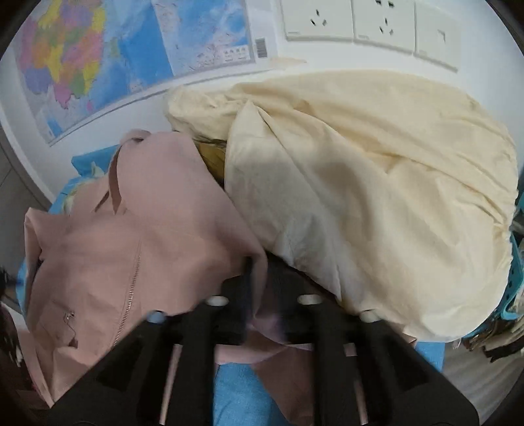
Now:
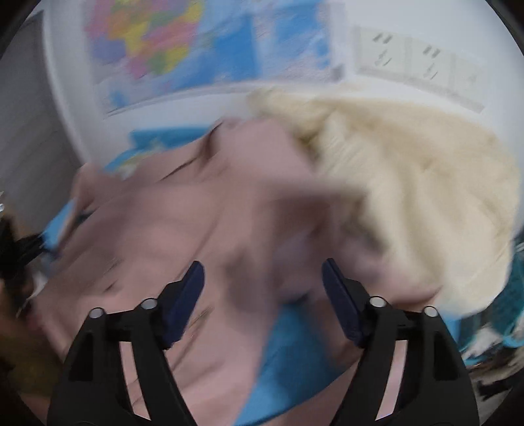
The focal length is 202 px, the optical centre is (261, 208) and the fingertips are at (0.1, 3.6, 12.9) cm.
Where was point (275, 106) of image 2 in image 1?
[179, 110]
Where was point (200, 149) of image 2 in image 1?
[110, 179]
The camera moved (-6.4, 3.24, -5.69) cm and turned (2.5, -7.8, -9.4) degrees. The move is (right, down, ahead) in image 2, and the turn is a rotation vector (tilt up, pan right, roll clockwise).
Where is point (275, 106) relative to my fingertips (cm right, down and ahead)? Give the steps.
In image 1: (179, 110)
Lens distortion: too large to triangulate
Depth by eye: about 25.6 cm
Right of the camera: about 2.1 cm
Down from the camera: about -14.4 cm
From the fingertips = (right, down, depth) - fingertips = (2.1, -14.4, 25.6) - (0.1, 3.6, 12.9) = (2.0, -18.0, 12.7) cm
Would the fingertips close on that exact spot? no
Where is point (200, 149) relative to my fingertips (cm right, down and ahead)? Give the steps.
In image 1: (110, 179)
Lens distortion: too large to triangulate
Depth by eye: about 30.8 cm
Right of the camera: about -9.9 cm
Down from the camera: about -9.6 cm
From the fingertips = (right, down, depth) - fingertips = (-9.9, -9.6, 30.8) - (0.1, 3.6, 12.9) = (-10.0, -13.2, 17.9) cm
Would the fingertips close on that exact spot? no
